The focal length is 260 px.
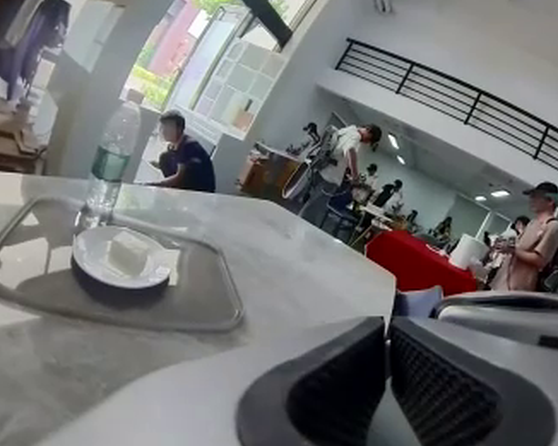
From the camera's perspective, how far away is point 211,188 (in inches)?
94.93

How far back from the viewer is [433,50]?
374.4 centimetres

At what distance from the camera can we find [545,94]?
103.69 inches

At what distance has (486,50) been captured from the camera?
3155 mm

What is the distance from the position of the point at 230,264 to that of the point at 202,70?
3.91 meters

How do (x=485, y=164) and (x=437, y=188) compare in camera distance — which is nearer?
(x=485, y=164)

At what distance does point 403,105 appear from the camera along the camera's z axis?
3972mm

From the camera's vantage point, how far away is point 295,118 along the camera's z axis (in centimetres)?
492.9

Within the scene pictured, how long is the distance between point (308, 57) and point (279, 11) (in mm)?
975

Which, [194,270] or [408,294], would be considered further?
[408,294]

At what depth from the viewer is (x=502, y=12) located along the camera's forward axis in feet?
9.19

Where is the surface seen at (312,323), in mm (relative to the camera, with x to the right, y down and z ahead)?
(55, 193, 489)

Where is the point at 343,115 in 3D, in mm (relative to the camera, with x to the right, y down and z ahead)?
(1494, -2737, 6053)

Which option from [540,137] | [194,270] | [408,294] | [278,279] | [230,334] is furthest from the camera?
[540,137]

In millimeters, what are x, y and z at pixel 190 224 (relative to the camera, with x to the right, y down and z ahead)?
(-212, 6, 659)

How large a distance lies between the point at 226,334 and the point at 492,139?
15.910 feet

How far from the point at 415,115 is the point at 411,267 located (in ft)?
11.74

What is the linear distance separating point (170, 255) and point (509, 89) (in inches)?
219.98

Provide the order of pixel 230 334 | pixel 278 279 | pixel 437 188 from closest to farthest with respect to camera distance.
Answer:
pixel 230 334
pixel 278 279
pixel 437 188

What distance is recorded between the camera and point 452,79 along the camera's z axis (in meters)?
3.57

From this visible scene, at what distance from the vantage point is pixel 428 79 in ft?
12.59

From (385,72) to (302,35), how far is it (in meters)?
1.83
